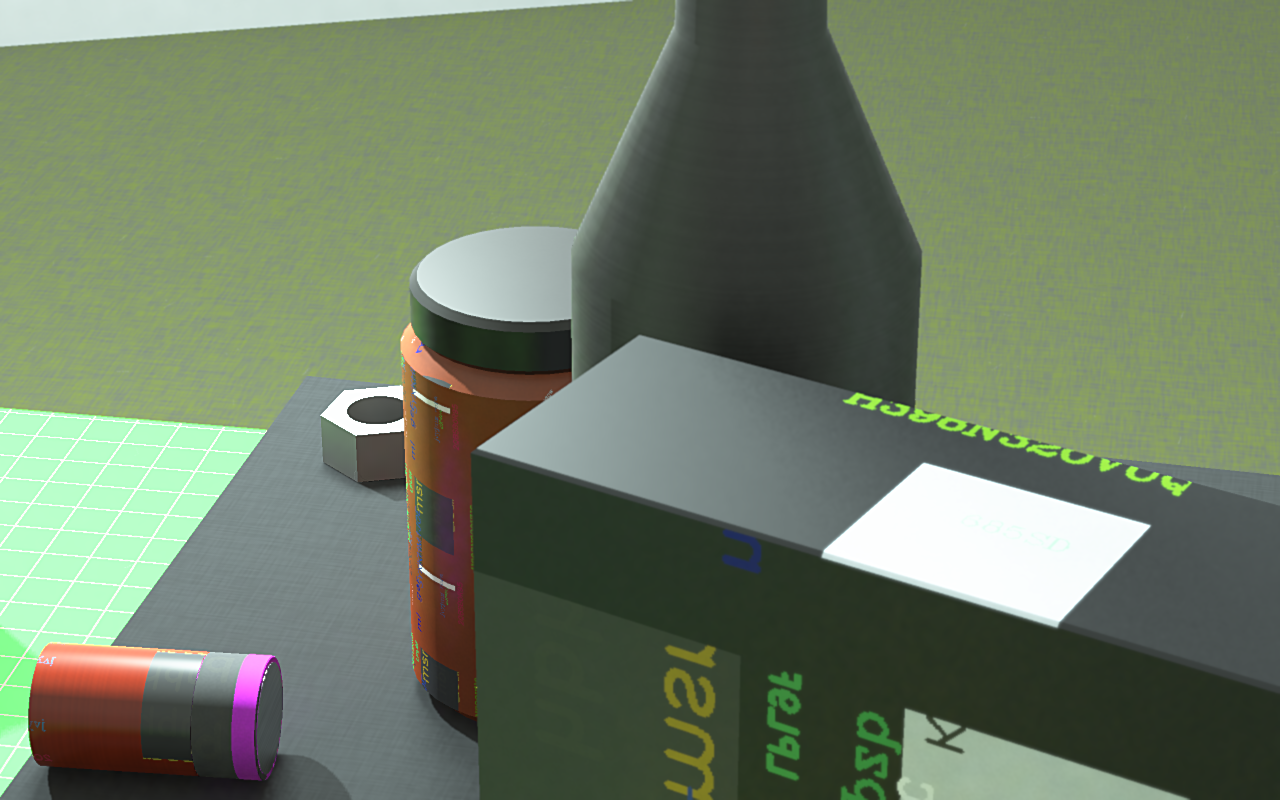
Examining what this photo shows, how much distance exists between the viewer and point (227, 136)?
3.69m

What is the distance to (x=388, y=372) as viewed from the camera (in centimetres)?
309.3

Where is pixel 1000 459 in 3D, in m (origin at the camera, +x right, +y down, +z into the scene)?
(0.065, 0.011, 0.538)

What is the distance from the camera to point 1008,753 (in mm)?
503

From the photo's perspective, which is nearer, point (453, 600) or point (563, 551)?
point (563, 551)

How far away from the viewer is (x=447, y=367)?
2.524ft

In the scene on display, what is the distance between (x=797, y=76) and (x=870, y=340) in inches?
2.27

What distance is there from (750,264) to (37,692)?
268 millimetres

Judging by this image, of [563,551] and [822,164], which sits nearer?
[563,551]

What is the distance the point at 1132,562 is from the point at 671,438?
90 mm

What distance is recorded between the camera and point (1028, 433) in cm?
297.3

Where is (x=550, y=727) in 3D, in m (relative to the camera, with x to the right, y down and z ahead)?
(-0.017, 0.062, 0.558)

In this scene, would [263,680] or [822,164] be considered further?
[263,680]

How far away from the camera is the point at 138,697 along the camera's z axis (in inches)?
30.53

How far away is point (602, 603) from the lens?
21.22 inches

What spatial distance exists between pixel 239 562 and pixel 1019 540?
42.7cm

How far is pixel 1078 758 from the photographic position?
49.5cm
